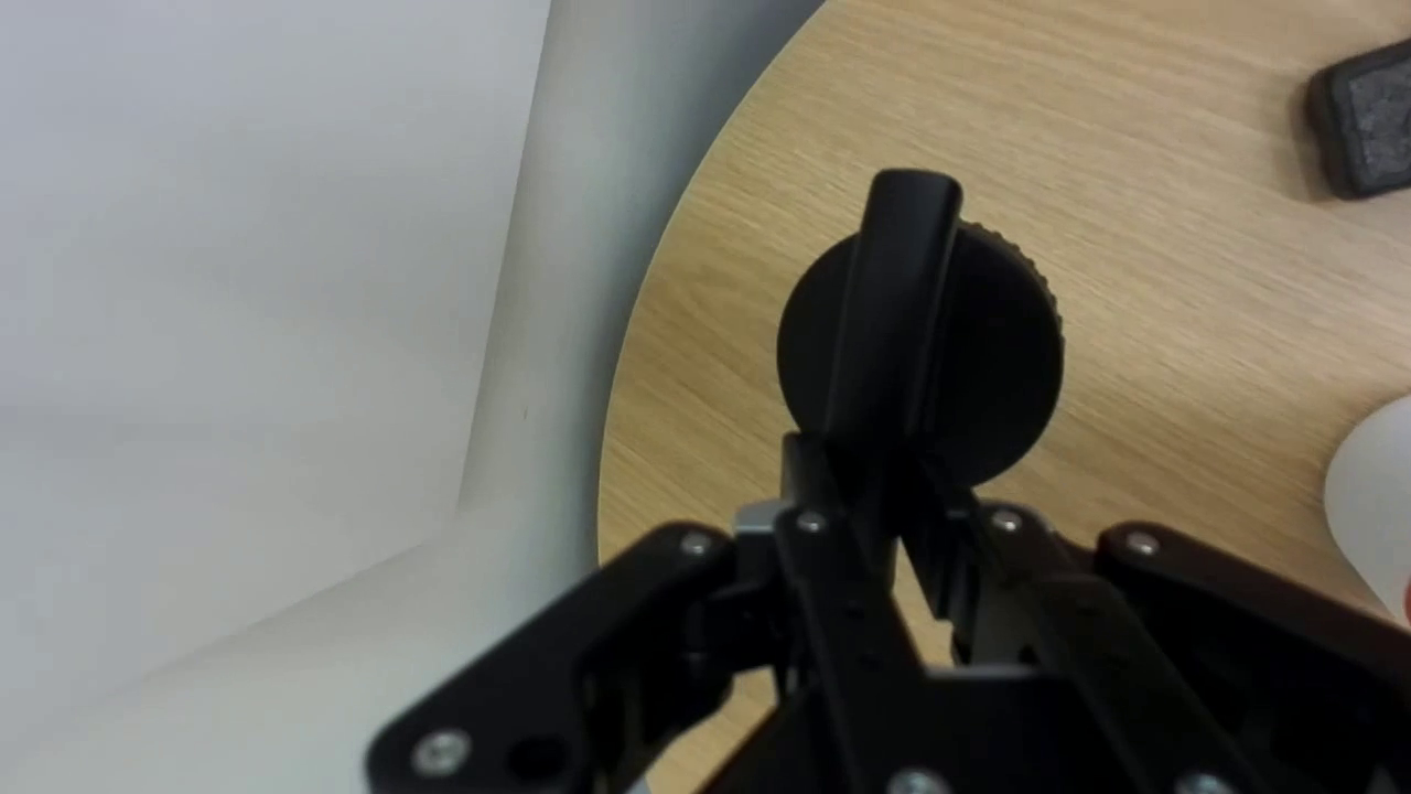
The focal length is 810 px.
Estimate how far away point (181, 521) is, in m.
0.25
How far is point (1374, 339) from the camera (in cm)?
32.0
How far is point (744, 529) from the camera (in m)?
0.13
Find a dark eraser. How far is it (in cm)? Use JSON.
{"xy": [1359, 89], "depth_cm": 28.8}
